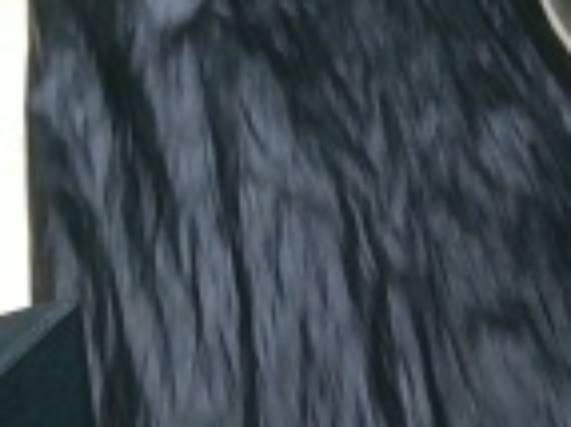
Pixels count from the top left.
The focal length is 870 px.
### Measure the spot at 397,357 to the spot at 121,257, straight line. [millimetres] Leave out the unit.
60

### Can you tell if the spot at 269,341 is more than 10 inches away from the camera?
no

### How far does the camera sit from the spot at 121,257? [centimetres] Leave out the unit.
18.2

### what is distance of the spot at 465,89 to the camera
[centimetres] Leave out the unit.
20.1

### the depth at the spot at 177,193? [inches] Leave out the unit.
7.4

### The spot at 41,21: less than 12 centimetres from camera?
no

